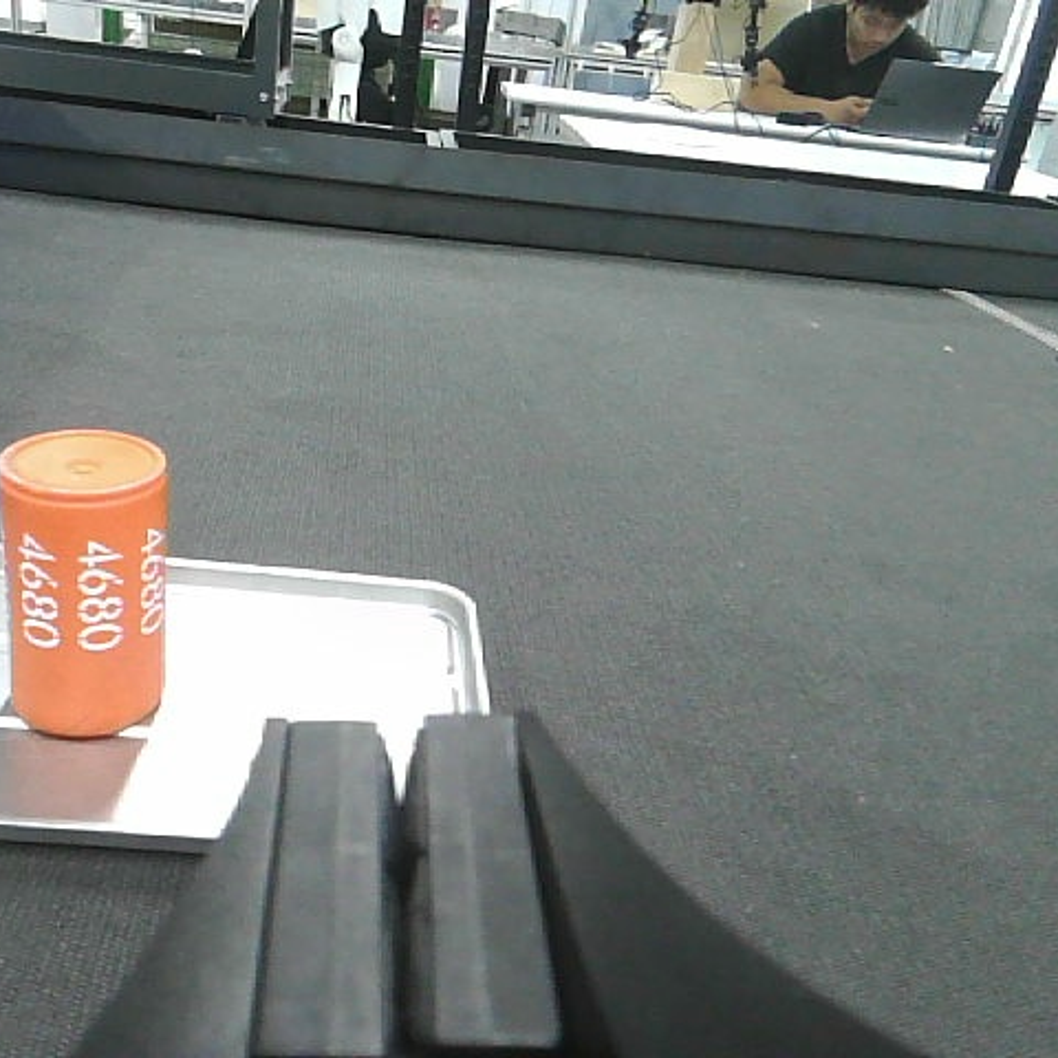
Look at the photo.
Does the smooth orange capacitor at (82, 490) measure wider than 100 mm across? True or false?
false
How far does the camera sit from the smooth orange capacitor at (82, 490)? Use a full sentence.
Looking through the camera, the smooth orange capacitor at (82, 490) is about 294 mm away.
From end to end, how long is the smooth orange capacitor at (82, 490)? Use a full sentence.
The longest visible dimension of the smooth orange capacitor at (82, 490) is 89 mm.
